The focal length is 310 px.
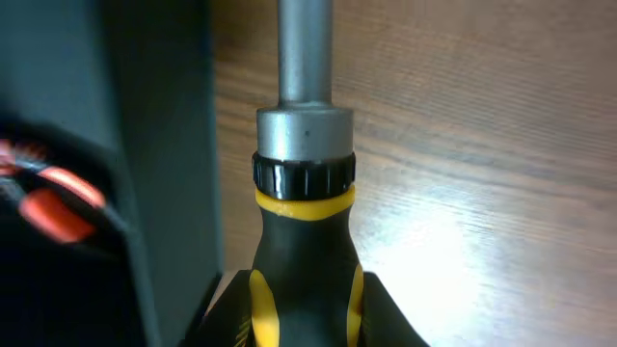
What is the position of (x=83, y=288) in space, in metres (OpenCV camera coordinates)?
(-0.131, 0.069, 0.183)

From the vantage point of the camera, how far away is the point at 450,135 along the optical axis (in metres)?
0.175

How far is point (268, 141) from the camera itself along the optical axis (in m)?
0.070

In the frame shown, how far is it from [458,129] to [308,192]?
13.7cm

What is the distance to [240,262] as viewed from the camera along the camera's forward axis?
221mm

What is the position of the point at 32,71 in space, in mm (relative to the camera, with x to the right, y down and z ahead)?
(-153, -56, 173)

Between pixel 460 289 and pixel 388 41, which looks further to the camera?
pixel 460 289

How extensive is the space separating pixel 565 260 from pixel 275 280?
0.222m

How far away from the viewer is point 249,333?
6.8 cm

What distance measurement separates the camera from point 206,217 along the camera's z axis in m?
0.197

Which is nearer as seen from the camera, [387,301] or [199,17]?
[387,301]

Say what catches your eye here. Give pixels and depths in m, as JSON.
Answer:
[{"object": "screwdriver", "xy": [304, 241], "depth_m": 0.072}]

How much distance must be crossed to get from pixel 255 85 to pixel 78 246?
15.4 centimetres

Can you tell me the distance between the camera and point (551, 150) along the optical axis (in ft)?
0.573

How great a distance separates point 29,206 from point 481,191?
0.269 metres

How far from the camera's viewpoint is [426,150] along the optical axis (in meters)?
0.180

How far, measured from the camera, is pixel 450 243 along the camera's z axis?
0.203 m
